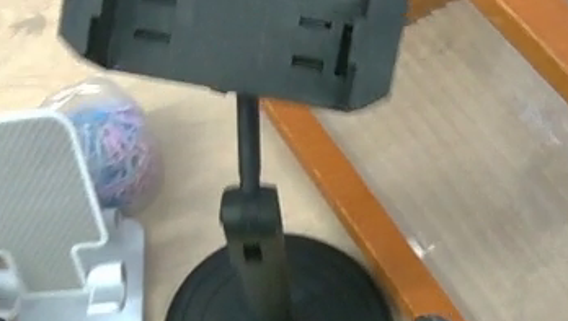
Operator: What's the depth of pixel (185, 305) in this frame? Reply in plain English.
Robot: Pixel (185, 305) has a depth from the camera of 0.338 m.
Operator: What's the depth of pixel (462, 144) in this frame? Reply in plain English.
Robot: Pixel (462, 144) has a depth from the camera of 0.387 m.
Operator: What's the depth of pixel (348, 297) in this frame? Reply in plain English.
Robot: Pixel (348, 297) has a depth from the camera of 0.334 m.
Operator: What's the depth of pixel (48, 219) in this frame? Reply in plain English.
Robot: Pixel (48, 219) has a depth from the camera of 0.293 m.
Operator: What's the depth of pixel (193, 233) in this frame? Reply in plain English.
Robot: Pixel (193, 233) has a depth from the camera of 0.374 m.
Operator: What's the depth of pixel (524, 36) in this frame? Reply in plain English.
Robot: Pixel (524, 36) has a depth from the camera of 0.229 m.
